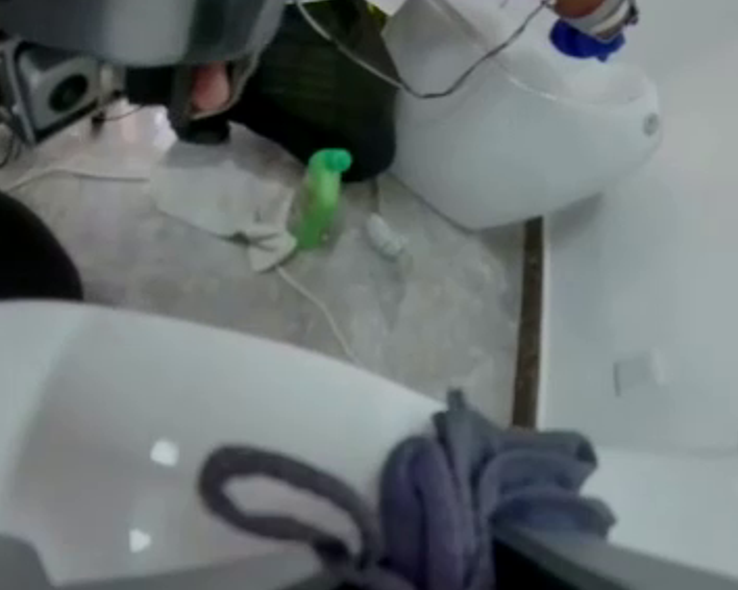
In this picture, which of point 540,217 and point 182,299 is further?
point 540,217

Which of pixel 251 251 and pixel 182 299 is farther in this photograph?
pixel 251 251

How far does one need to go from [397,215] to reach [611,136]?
21.12 inches

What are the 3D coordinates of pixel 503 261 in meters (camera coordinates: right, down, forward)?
(0.434, -0.124, 0.991)

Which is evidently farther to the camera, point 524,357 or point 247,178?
point 524,357

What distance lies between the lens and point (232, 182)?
666mm

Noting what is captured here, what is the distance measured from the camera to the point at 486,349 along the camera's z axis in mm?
804

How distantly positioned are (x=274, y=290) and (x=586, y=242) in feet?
2.862

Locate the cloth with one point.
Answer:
[461,501]

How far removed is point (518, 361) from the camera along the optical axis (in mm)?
827

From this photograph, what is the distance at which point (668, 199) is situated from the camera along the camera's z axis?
642 millimetres

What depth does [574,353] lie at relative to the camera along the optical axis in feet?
2.175

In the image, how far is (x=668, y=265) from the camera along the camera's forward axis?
21.79 inches

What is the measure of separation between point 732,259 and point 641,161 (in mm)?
315

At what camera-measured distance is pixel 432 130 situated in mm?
705

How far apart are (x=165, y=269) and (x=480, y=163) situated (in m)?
0.679

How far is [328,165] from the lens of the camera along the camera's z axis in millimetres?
520

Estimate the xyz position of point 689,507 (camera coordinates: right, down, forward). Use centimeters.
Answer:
(24.4, 15.6, 12.6)

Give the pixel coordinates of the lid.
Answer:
(94,451)
